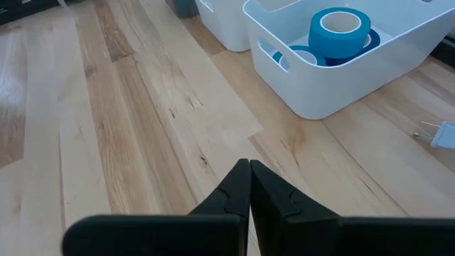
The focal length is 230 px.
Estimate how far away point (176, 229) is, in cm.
3.4
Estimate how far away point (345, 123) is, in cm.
24.2
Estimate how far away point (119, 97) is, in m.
0.31
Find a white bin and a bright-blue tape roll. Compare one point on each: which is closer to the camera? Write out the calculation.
White bin: pixel (318, 89), depth ≈ 20.5 cm
Bright-blue tape roll: pixel (340, 25), depth ≈ 26.1 cm
Depths: 20.5 < 26.1
Closer: white bin
